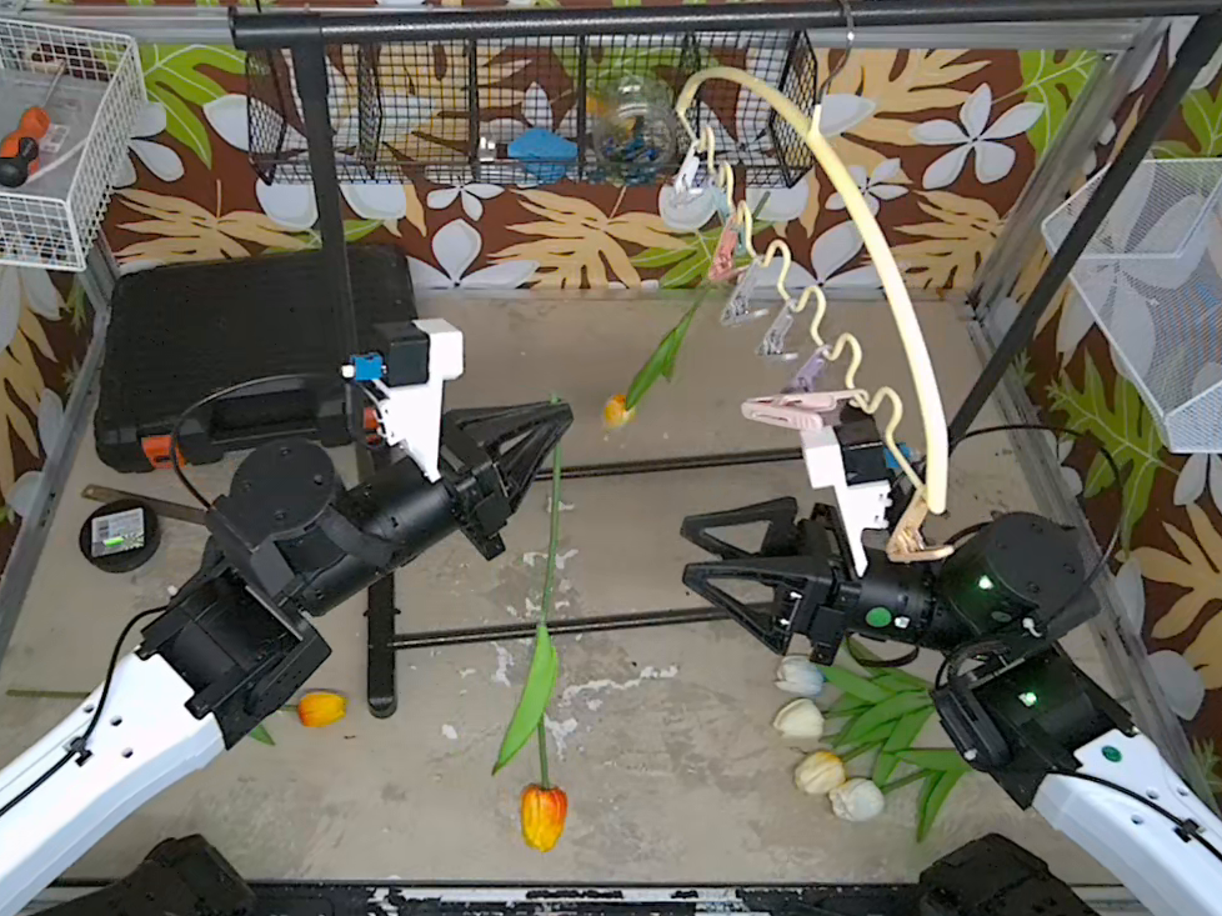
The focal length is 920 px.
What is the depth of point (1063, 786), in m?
0.518
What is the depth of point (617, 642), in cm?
92.7
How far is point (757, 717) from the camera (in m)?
0.879
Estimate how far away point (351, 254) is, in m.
1.187
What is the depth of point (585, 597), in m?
0.957
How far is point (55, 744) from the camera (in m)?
0.465
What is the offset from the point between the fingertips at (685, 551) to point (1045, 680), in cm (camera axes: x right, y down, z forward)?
21.1, 7.0, -5.3
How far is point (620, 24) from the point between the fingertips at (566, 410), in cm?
23.8
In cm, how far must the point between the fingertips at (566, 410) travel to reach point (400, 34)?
25.2
